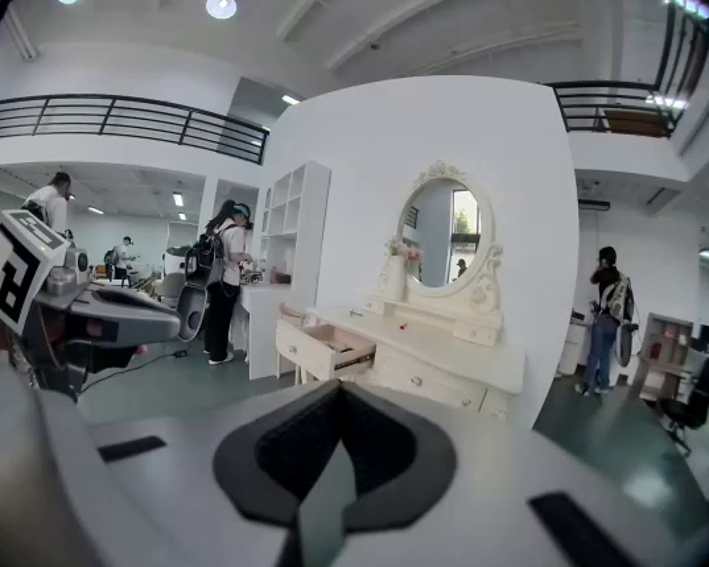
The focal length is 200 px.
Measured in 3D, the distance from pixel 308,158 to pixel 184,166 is 2.3 meters.
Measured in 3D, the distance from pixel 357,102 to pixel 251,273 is 1.9 meters.
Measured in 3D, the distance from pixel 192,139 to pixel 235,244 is 3.0 meters.
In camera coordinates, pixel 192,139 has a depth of 2.4 meters.
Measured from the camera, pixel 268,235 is 2.0 meters away.
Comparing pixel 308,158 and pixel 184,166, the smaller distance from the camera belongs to pixel 308,158.
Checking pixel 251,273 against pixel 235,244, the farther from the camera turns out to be pixel 251,273.
